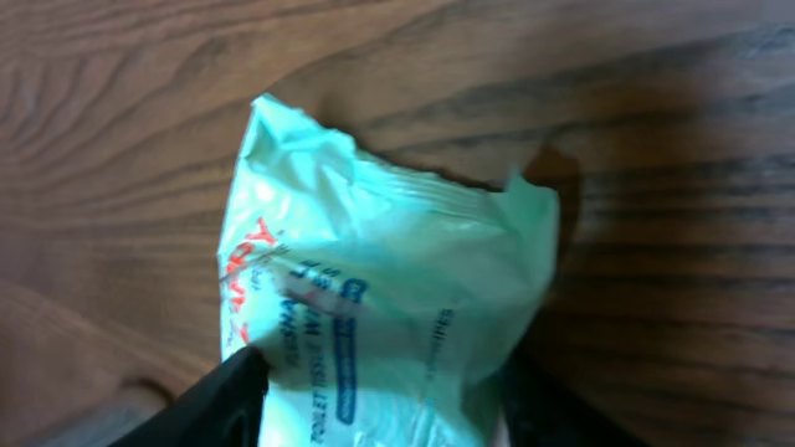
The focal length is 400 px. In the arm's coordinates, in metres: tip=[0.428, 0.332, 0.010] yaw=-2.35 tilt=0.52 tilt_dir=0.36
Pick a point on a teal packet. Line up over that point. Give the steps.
Teal packet: at (388, 262)
Spot straight below the gripper: (393, 369)
Gap right in the picture ~ 0.002 m
Gap up in the picture ~ 0.029 m
Picture right, in the arm's axes = (cos(yaw), sin(yaw)) = (cos(-2.35), sin(-2.35)) = (-0.703, -0.711)
Picture up, in the arm's axes = (-sin(yaw), cos(yaw)) = (0.711, -0.703)
Move = gap right * picture right + gap up * picture up = 0.002 * (-0.703, -0.711) + 0.029 * (0.711, -0.703) = (0.019, -0.022) m
Goal = tip + move = (0.428, 0.332) + (0.019, -0.022) = (0.447, 0.310) m
Distance to move = sqrt(0.019**2 + (-0.022)**2) = 0.029 m
Lined up before the move (within 0.02 m)? 0.029 >= 0.02, so no
